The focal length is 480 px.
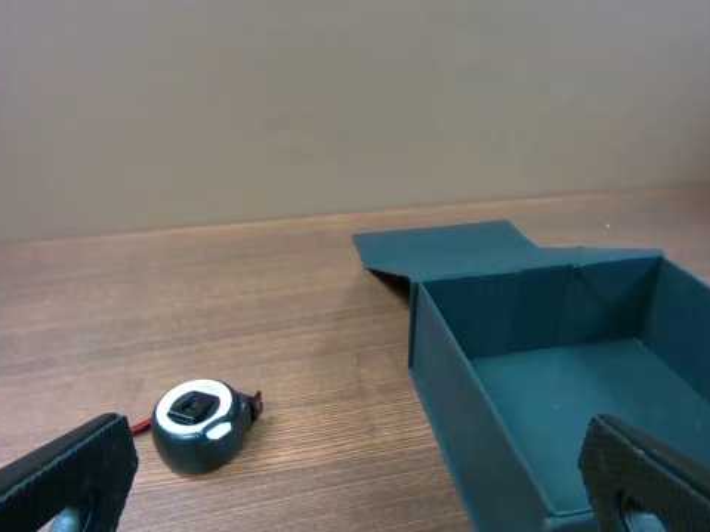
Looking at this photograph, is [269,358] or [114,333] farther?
[114,333]

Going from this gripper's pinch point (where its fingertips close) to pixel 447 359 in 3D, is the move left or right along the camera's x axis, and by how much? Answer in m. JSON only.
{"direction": "right", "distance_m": 0.055}

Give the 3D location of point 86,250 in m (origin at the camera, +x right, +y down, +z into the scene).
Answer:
(-0.312, -0.018, 0.559)

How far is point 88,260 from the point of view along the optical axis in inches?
21.02

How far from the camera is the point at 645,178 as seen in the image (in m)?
0.703

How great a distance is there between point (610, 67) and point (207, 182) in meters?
0.532

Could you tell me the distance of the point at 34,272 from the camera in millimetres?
513

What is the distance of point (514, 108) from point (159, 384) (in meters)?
0.524

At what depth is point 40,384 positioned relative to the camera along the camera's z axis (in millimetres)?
363

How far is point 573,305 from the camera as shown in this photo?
0.366 m

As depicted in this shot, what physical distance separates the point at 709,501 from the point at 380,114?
22.46 inches

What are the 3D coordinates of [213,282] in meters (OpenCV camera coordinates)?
(-0.143, 0.017, 0.488)

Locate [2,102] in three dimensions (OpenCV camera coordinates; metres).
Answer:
(-0.373, -0.173, 0.508)

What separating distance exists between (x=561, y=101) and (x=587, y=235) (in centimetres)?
18.8

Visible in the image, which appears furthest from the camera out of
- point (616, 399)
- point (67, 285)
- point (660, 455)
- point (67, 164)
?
point (67, 164)

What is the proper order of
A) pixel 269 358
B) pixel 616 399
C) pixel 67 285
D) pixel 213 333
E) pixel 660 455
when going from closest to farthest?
pixel 660 455, pixel 616 399, pixel 269 358, pixel 213 333, pixel 67 285

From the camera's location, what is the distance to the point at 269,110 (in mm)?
562

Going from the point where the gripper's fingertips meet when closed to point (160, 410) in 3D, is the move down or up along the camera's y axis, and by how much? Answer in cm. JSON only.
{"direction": "down", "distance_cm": 5.4}

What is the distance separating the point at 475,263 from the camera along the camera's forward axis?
50.3 cm

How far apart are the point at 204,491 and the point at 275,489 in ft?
0.137

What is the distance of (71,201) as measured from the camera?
1.874 ft

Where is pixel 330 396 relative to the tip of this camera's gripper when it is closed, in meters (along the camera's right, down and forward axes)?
(-0.018, 0.061, 0.252)

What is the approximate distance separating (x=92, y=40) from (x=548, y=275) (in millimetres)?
500

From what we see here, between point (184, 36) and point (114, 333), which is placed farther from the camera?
point (184, 36)

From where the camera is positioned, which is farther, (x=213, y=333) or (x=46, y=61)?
(x=46, y=61)

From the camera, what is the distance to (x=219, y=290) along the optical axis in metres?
0.476

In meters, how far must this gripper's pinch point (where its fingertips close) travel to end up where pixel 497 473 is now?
0.161
